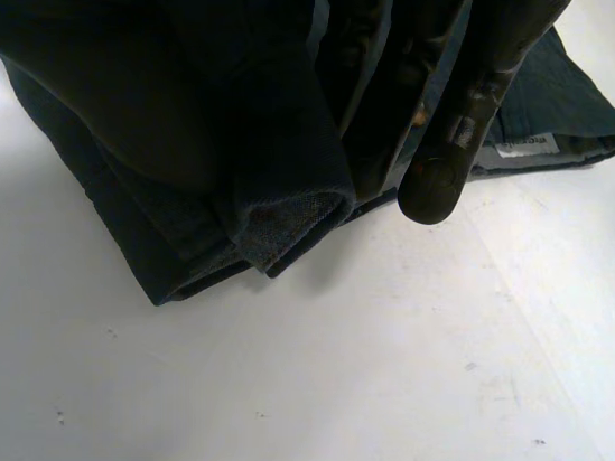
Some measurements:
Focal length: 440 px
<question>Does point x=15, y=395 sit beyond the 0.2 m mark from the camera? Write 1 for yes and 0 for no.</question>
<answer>0</answer>
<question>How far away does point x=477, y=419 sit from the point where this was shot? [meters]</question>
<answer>0.174 m</answer>
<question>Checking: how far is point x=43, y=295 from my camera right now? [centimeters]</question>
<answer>11.1 cm</answer>
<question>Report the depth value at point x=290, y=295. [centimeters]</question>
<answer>14.9 cm</answer>
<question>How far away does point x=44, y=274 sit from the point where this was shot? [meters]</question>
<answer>0.113 m</answer>
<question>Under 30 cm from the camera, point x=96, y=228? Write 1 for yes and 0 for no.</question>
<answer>1</answer>
